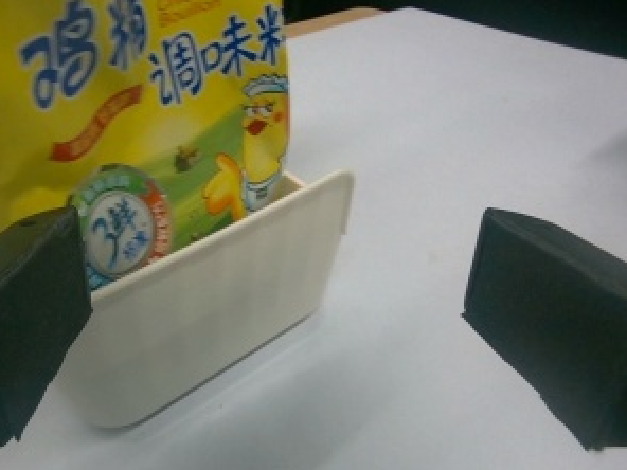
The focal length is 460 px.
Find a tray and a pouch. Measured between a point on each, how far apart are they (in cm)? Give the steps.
Tray: at (223, 305), depth ≈ 17.6 cm
Pouch: at (149, 115), depth ≈ 14.7 cm
Gap in the image plane ≈ 6.8 cm
Depth gap = 17.6 - 14.7 = 2.9 cm
Distance = √(gap in the image plane² + depth gap²) = √(6.8² + 2.9²) = 7.4 cm
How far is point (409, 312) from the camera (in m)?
0.23
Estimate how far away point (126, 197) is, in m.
0.15
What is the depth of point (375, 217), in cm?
28.9
